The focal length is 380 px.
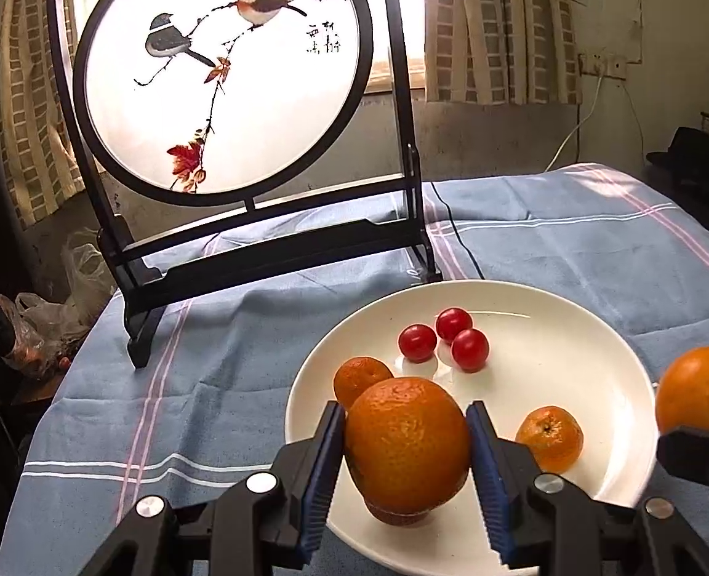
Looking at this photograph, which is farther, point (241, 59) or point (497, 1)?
point (497, 1)

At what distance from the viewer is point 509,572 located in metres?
0.132

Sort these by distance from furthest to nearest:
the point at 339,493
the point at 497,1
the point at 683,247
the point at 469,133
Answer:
the point at 469,133
the point at 497,1
the point at 683,247
the point at 339,493

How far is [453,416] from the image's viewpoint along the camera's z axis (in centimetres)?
10.4

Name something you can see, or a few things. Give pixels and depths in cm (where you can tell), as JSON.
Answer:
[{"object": "white plate", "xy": [564, 308], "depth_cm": 28.5}, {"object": "small mandarin", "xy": [362, 379]}, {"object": "blue striped tablecloth", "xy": [625, 240], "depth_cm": 40.1}, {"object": "round bird-painting screen", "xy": [224, 56], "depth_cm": 29.5}]

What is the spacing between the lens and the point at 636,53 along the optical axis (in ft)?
2.654

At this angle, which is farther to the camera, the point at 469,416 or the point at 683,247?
the point at 683,247

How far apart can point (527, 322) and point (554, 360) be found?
0.144ft

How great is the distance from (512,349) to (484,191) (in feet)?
1.179

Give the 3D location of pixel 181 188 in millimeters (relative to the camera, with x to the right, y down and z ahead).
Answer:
(-179, -104, 353)

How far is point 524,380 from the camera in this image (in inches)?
10.35

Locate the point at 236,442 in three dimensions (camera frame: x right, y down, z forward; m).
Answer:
(-0.096, 0.119, 0.270)

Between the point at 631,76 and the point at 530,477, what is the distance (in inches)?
54.62

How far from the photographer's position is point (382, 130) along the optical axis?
1009 mm

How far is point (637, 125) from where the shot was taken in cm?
93.4

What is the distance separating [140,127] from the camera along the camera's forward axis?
30.7 centimetres

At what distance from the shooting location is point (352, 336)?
310 millimetres

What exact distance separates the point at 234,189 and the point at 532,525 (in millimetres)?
376
